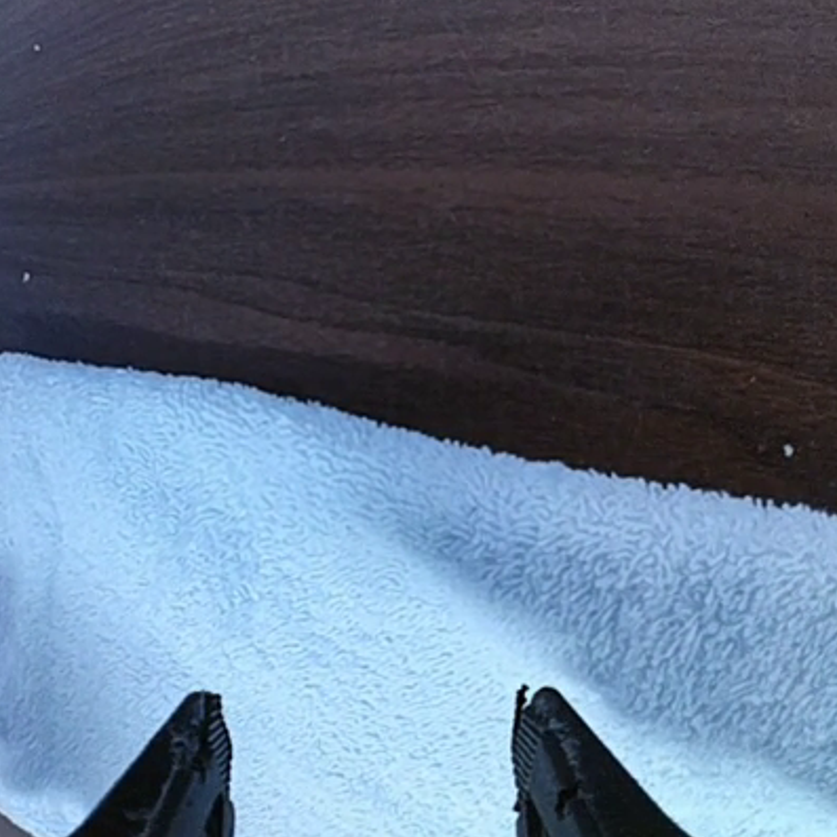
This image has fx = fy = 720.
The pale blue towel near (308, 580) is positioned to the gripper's left.
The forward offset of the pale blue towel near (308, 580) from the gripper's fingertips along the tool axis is 41 millimeters.
